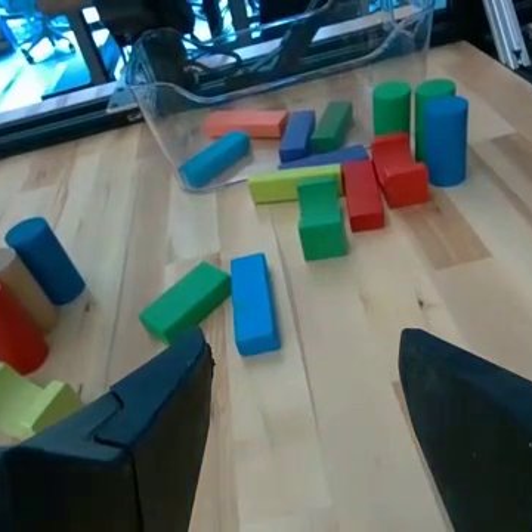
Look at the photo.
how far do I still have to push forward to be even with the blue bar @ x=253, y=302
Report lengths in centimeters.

17.8

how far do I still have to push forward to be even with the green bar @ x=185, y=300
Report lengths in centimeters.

19.1

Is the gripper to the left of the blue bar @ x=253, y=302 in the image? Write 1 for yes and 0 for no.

0

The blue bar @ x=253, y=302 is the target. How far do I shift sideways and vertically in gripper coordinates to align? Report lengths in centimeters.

left: 1.6, down: 6.5

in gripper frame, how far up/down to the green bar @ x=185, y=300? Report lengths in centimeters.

down: 7.0

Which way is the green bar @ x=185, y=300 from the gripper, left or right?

left

